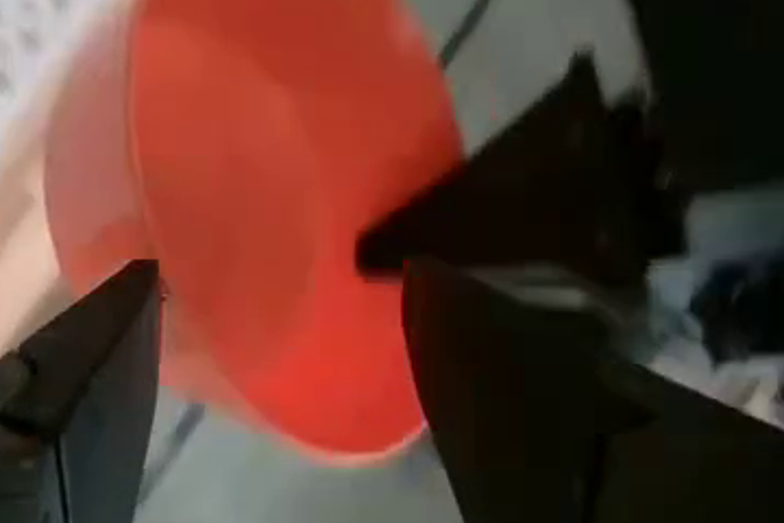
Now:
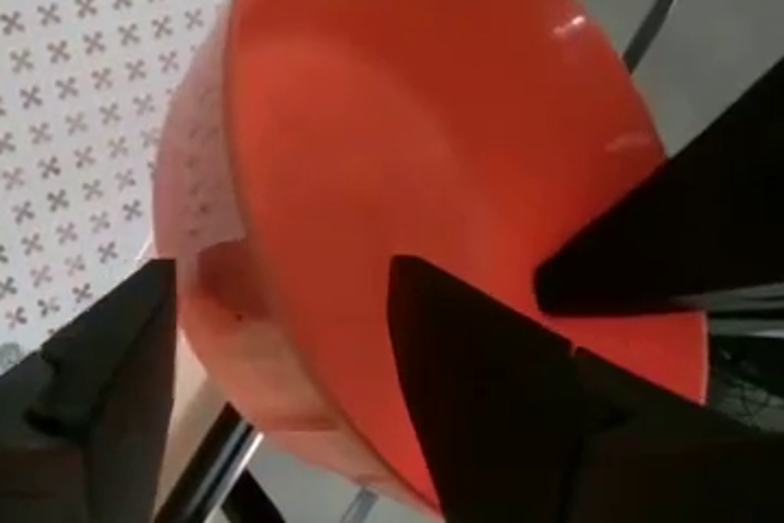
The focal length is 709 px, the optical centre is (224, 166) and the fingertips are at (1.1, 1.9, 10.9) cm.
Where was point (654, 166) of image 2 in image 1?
[454, 164]
